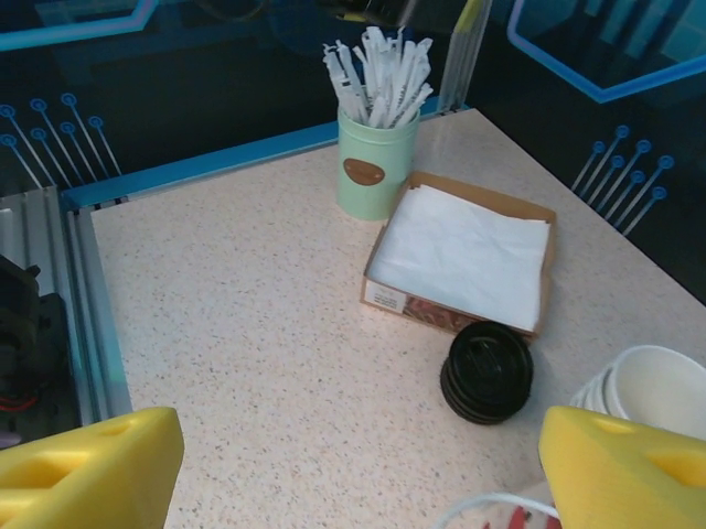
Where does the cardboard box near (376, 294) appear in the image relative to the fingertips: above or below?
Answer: above
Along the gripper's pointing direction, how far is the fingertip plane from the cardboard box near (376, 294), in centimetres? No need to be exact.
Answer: 39 cm
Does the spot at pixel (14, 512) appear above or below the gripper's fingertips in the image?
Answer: below
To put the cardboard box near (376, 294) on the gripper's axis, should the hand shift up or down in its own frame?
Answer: down
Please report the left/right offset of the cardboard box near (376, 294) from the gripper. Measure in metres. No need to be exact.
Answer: 0.02 m right
